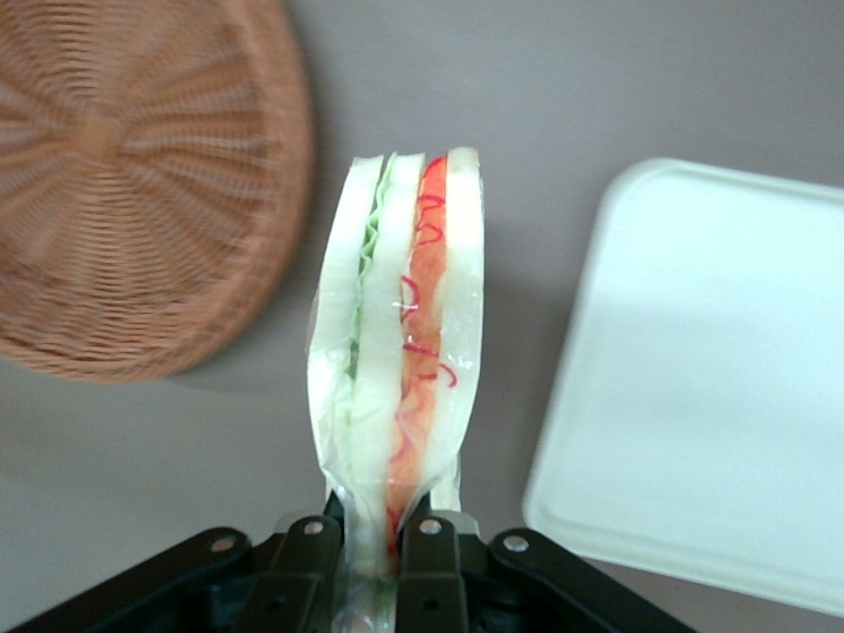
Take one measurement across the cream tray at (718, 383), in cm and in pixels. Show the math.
Real size ~ 27.3 cm
Edge pixels: (678, 578), (771, 178)
Size in pixels = sqrt((771 - 678)**2 + (578 - 178)**2) = 411 px
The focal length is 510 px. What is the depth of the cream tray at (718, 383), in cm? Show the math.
Distance = focal length * real size / size in pixels = 510 * 27.3 / 411 = 33.9 cm
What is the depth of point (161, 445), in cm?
38.8
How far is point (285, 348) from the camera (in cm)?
35.4
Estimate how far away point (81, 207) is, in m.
0.330
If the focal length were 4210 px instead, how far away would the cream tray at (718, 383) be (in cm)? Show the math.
Distance = focal length * real size / size in pixels = 4210 * 27.3 / 411 = 279.6 cm
